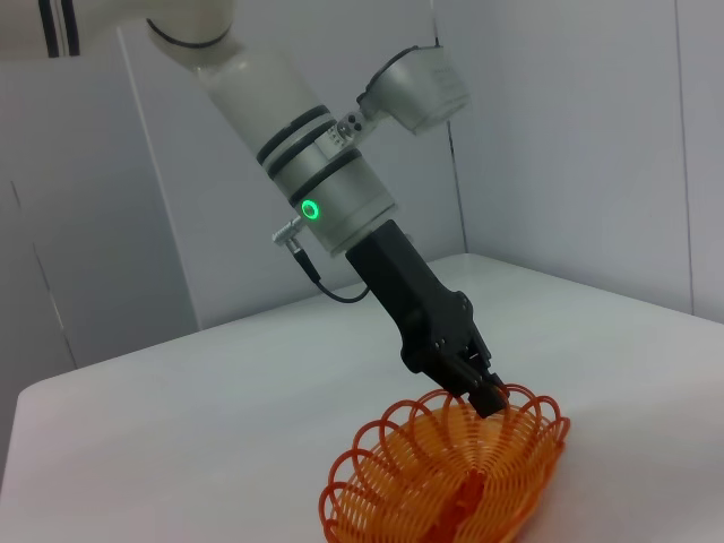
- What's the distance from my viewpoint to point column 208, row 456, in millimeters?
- 531 mm
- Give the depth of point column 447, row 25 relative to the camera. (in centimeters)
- 86.1 cm
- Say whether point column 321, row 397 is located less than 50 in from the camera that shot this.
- yes
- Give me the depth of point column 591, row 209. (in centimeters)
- 71.5 cm
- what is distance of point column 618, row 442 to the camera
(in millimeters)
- 445 mm
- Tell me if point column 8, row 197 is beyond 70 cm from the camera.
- yes
